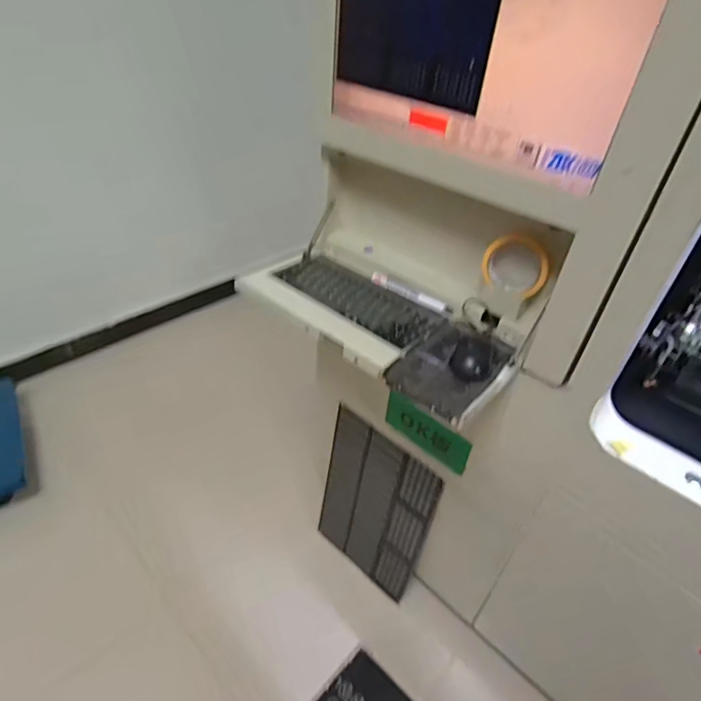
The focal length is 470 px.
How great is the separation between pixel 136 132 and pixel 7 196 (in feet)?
1.583

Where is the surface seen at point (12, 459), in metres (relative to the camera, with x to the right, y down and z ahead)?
(-1.043, 0.338, 1.466)

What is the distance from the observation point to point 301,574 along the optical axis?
1413mm

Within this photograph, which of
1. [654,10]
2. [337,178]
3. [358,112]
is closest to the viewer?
[654,10]

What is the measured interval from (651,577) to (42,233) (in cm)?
195.4

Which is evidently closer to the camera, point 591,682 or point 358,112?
point 358,112

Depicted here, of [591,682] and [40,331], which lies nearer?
[591,682]

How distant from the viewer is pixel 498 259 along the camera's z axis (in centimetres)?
73.3

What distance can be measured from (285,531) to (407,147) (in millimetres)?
1188

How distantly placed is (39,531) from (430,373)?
1336mm

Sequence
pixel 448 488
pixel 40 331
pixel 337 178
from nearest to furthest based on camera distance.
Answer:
pixel 337 178
pixel 448 488
pixel 40 331

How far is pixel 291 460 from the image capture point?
5.249ft

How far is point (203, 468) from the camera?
60.84 inches

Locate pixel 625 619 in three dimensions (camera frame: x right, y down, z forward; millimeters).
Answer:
(469, 460, 810)

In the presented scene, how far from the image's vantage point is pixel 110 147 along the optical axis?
170.5cm

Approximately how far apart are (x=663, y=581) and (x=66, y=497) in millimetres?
1539

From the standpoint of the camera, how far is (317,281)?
79.7 cm

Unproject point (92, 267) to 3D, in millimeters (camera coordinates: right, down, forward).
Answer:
(-944, -302, 1737)

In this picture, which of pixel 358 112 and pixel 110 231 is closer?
pixel 358 112

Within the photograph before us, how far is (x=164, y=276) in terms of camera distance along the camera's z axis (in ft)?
6.060

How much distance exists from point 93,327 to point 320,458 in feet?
3.173

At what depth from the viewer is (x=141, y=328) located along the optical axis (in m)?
1.828

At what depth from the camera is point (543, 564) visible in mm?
908
